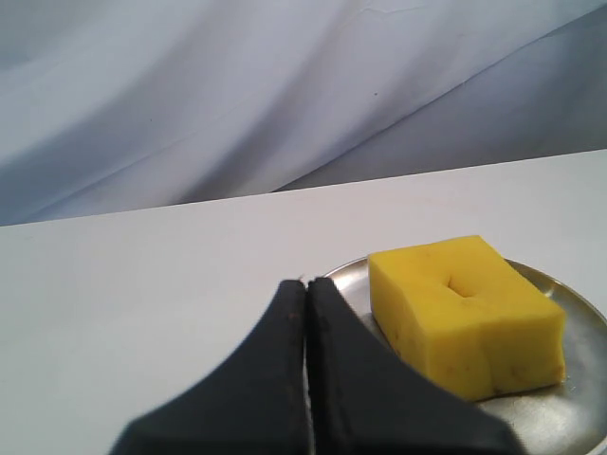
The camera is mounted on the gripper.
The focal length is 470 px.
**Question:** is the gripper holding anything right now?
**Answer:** no, it doesn't look like the dark gripper is holding anything.

**Question:** Point (240, 361) is how far from point (113, 167)? Use inches. Digits only.
**Answer:** 26.6

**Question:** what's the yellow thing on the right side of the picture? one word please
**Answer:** block

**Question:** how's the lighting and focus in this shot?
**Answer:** it's evenly lit with soft light, and the dark shape at the bottom is blurry while the rest is fairly clear.

**Question:** Which sits in front relative to the camera, point (240, 361) or the plate at pixel (574, 427)?
**Answer:** point (240, 361)

**Question:** Find the distance between the plate at pixel (574, 427) and the sponge at pixel (465, 314). Use inches. Digits only.
**Answer:** 2.8

